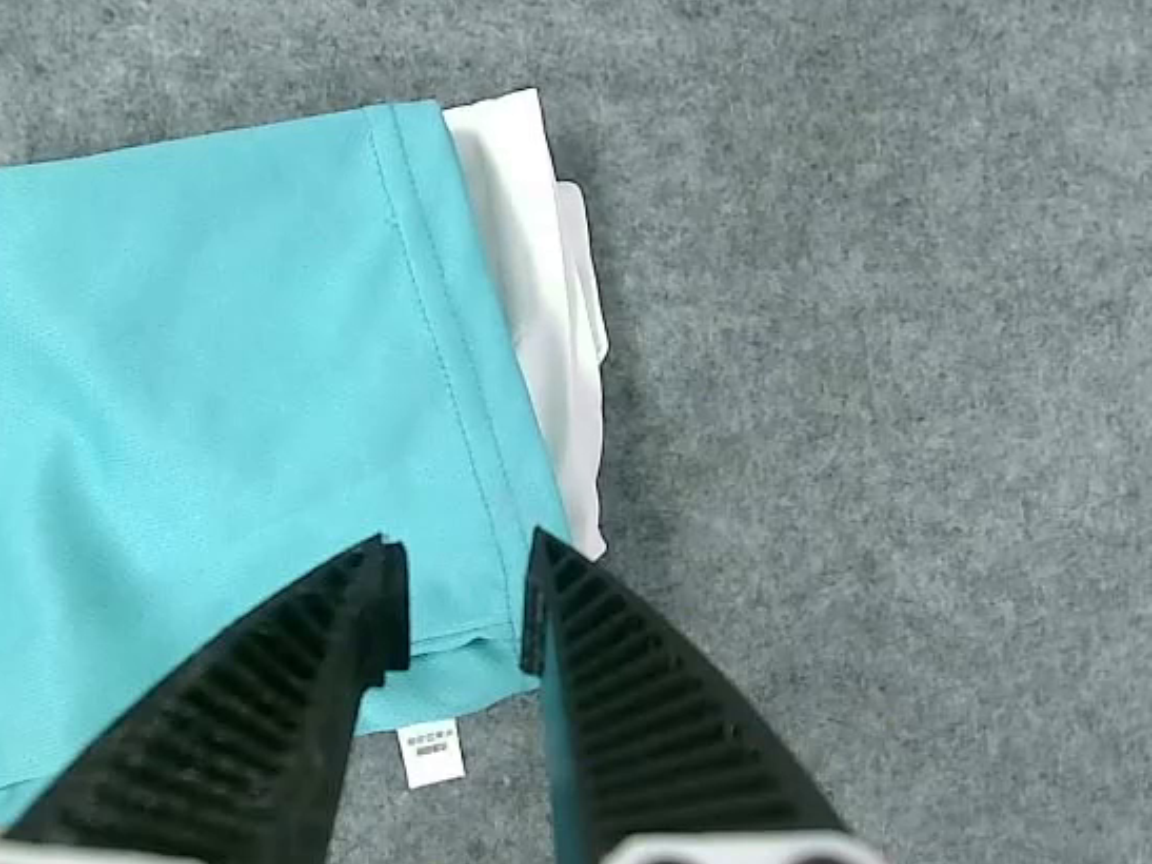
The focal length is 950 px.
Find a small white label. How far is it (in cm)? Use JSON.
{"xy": [432, 749], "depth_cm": 22.1}
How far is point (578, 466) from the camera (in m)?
0.251
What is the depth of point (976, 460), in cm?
29.2
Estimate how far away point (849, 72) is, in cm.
28.8
